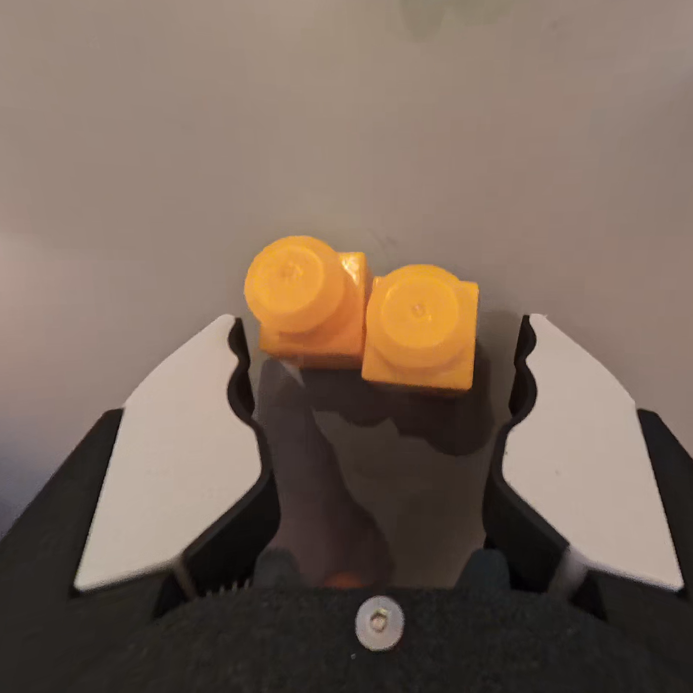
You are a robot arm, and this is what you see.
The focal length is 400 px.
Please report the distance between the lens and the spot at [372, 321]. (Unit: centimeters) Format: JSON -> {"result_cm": 10.1}
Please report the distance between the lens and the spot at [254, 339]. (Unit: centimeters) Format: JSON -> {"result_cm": 16.7}
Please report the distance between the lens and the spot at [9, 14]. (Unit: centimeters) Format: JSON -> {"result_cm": 23.0}
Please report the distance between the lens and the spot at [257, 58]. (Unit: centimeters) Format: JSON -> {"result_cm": 19.4}
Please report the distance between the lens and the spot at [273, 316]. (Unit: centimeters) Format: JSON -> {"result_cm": 10.4}
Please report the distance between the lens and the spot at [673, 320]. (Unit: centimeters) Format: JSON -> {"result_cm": 13.5}
